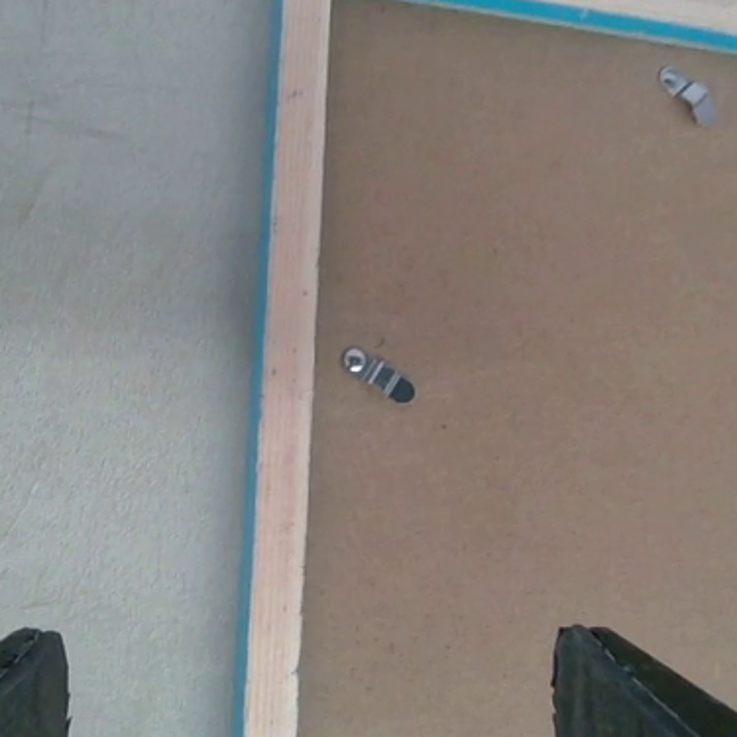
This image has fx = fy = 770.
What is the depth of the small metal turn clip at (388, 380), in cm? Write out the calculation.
Actual size ≈ 2.5 cm
Endpoints: (344, 352), (414, 397)
Size in pixels = √((414 - 344)² + (397 - 352)²) = 83 px
Distance = focal length · actual size / size in pixels = 770 · 2.5 / 83 = 23.2 cm
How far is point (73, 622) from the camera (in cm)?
20.9
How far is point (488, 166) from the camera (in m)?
0.24
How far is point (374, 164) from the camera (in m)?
0.24
